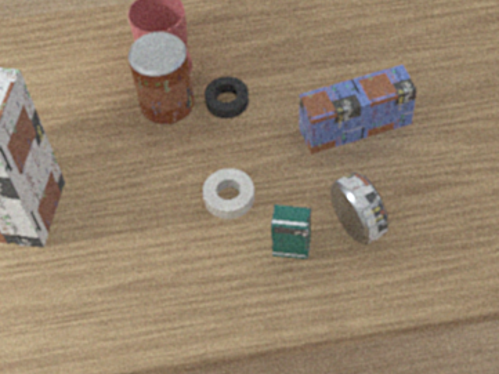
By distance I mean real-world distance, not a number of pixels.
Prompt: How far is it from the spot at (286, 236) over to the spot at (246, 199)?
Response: 9.6 centimetres

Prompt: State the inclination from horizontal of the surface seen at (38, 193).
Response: 90 deg

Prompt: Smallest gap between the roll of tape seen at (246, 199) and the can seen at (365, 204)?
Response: 9.9 centimetres

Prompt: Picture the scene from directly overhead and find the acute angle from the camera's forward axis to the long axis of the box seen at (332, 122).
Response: 76 deg

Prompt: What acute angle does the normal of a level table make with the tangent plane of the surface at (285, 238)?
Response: 0 deg

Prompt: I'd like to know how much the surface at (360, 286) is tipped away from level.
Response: 0 deg

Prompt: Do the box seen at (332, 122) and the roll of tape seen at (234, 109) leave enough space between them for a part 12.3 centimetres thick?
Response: no

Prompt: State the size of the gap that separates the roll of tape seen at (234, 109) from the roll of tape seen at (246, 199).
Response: 9.6 centimetres

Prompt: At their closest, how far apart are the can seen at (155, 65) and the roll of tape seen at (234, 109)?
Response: 1.5 centimetres

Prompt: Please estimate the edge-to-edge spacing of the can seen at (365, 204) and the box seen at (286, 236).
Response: 4.1 centimetres

